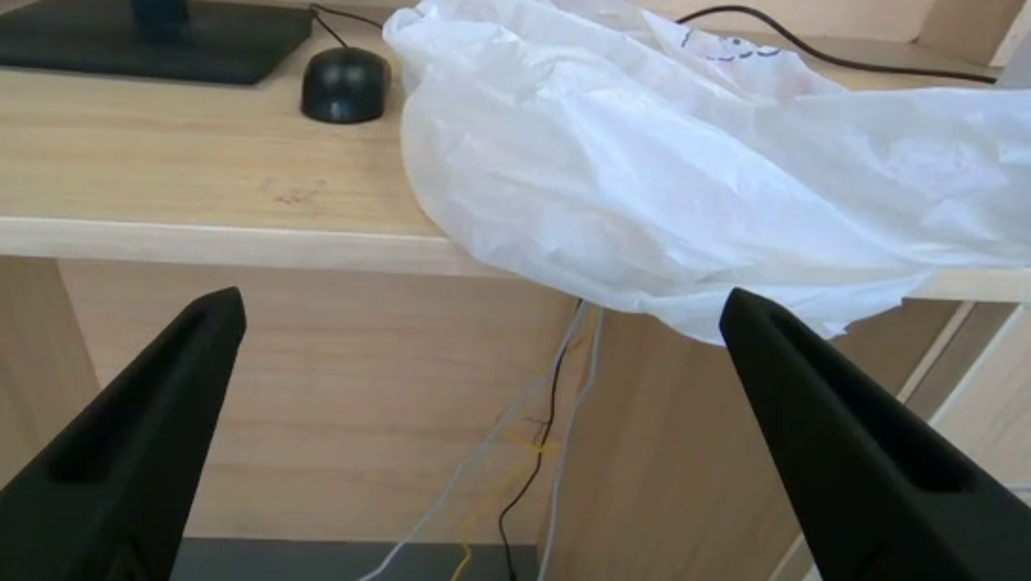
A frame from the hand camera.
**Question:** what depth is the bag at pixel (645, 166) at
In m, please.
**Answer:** 0.203 meters

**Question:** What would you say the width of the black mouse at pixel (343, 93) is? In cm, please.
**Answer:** 5.0 centimeters

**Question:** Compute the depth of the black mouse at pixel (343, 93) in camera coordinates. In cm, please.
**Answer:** 35.4 centimeters

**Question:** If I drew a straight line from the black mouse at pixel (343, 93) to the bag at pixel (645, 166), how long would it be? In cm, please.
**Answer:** 21.2 centimeters

